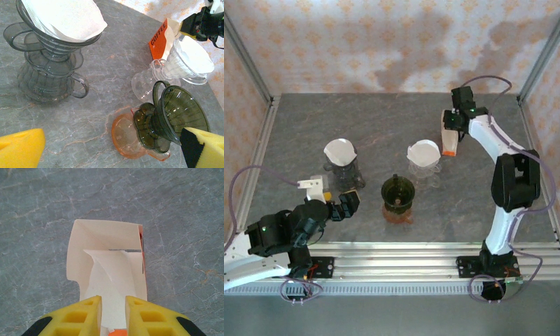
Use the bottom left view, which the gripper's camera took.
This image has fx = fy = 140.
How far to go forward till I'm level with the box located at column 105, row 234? approx. 5.6cm
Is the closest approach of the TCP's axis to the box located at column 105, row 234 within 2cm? no
